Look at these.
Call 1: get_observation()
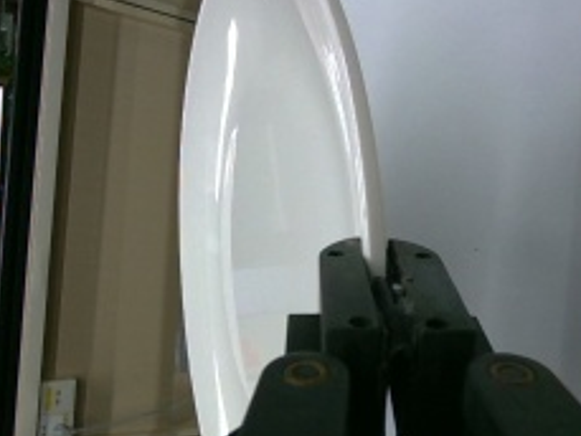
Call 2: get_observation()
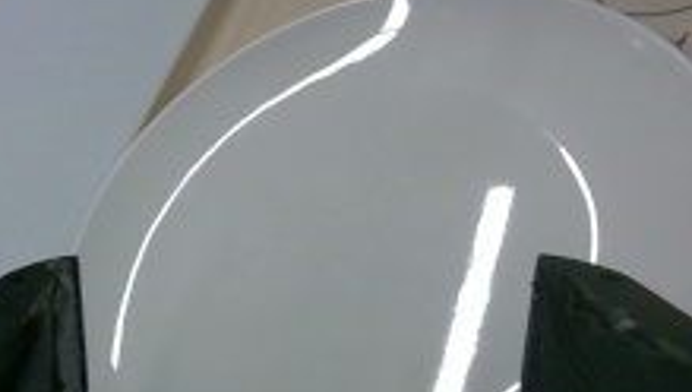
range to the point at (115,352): 220mm.
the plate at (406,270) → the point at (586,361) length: 117mm.
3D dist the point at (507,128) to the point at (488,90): 18mm.
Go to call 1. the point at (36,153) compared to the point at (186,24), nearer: The point at (36,153).
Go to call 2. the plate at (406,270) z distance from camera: 205mm.
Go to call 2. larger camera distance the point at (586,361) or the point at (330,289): The point at (330,289).
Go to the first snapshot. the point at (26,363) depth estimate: 1083mm.
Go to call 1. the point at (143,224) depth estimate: 1477mm.
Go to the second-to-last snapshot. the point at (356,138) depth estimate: 110mm.
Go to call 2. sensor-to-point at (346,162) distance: 239mm.
